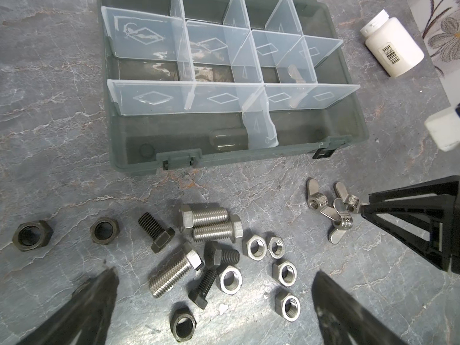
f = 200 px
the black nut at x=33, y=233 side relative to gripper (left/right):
left
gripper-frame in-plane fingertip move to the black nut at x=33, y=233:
left: 0.15 m, down: 0.03 m
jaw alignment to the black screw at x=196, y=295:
left: 0.01 m, down: 0.09 m
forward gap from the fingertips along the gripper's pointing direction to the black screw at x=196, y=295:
0.05 m
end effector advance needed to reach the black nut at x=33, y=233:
0.06 m
